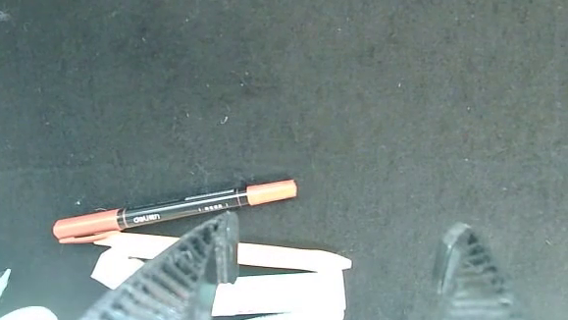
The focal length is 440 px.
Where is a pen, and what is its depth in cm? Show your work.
Position in the image: (90, 228)
Edges: (54, 234), (297, 186)
Span in the image = sqrt((297 - 54)^2 + (234 - 186)^2) = 248 px
Real span ≈ 14.2 cm
Depth = focal length * real span / span in the image = 440 * 14.2 / 248 = 25.2 cm
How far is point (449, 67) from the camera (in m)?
0.23
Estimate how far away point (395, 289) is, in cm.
24.5
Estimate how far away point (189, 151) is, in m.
0.25
